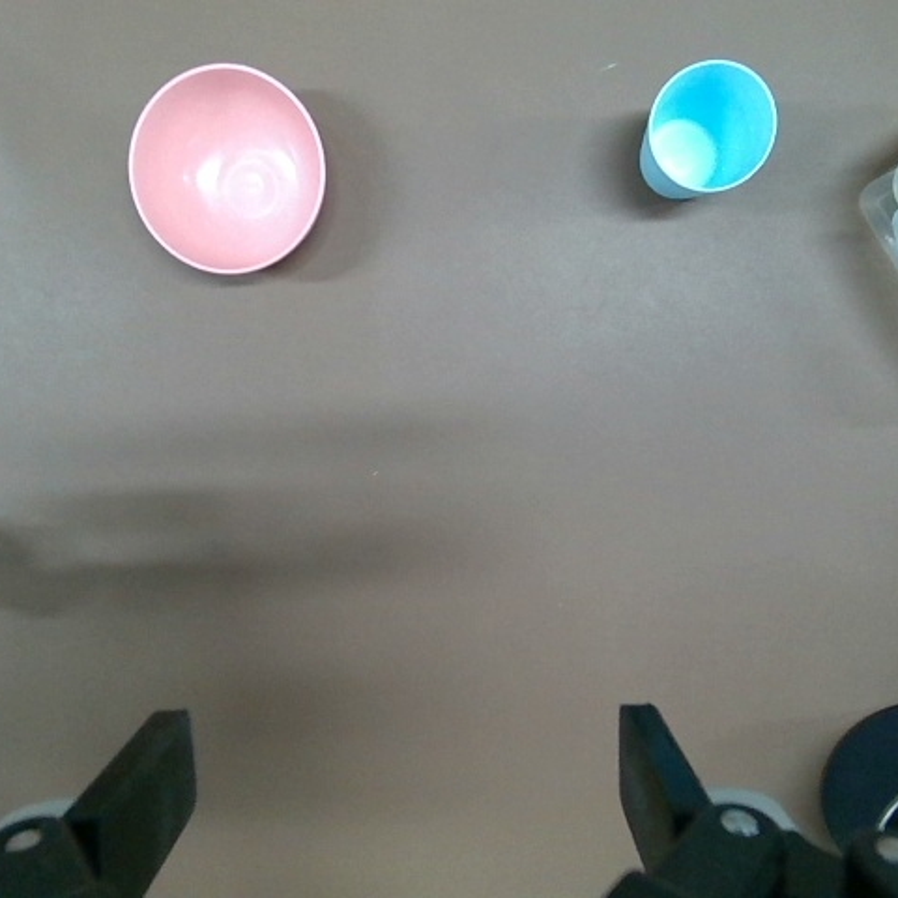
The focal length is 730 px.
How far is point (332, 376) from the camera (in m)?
0.55
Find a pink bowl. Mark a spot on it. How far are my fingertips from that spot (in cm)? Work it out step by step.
Where the fingertips would meet: at (409, 715), depth ≈ 16.4 cm
Pink bowl: at (225, 150), depth ≈ 51.3 cm
Ahead = object depth − fingertip depth = 51.3 − 16.4 = 34.9 cm
Right of the fingertips ≈ -15.5 cm
Down from the fingertips ≈ -27.5 cm
Total distance = √(ahead² + right² + down²) = √(34.9² + (-15.5)² + (-27.5)²) = 47.1 cm
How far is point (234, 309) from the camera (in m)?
0.55
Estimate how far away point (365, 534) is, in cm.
57.0
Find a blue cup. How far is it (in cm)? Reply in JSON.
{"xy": [711, 120], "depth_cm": 48.9}
